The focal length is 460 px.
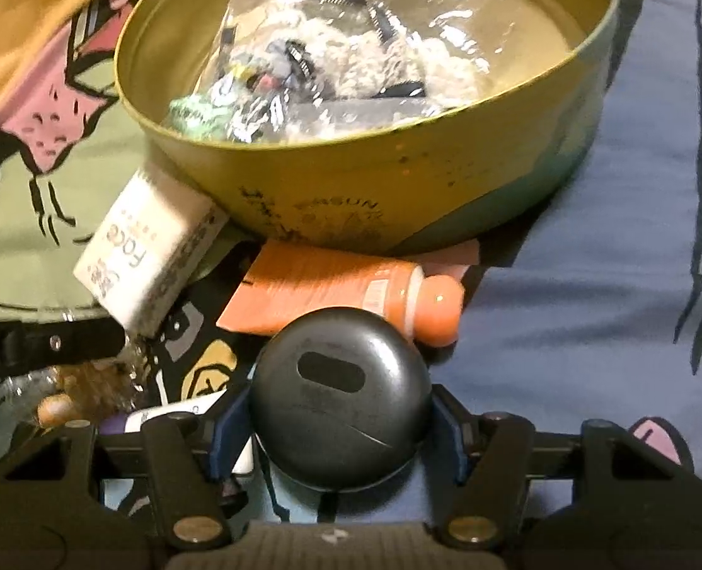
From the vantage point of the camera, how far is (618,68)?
0.229 meters

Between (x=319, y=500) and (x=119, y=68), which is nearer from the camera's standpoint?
(x=319, y=500)

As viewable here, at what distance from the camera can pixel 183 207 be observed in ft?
0.698

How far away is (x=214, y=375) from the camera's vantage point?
0.697ft

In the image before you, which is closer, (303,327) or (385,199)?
(303,327)

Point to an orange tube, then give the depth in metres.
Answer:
[343, 290], 0.187 metres

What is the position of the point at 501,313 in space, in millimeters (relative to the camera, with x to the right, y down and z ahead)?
(63, 12, 189)

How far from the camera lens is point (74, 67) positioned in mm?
343

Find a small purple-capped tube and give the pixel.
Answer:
(147,416)

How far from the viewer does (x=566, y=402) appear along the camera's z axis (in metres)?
0.167

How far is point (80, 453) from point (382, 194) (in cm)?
13.6

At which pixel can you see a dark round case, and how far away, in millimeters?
(339, 400), 125 millimeters

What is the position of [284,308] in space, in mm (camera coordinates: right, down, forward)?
(-28, 10, 197)

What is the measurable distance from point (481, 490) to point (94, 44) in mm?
461

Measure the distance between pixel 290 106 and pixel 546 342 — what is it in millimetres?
156

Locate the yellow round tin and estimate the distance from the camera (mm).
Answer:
[406,189], 173 mm

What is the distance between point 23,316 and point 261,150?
0.704ft

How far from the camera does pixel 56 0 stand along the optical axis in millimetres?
353

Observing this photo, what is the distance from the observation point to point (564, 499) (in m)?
0.136

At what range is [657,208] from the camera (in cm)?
18.8

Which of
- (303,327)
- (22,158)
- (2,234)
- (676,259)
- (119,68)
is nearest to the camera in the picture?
(303,327)

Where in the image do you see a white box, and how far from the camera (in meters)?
(147, 258), 0.210 meters
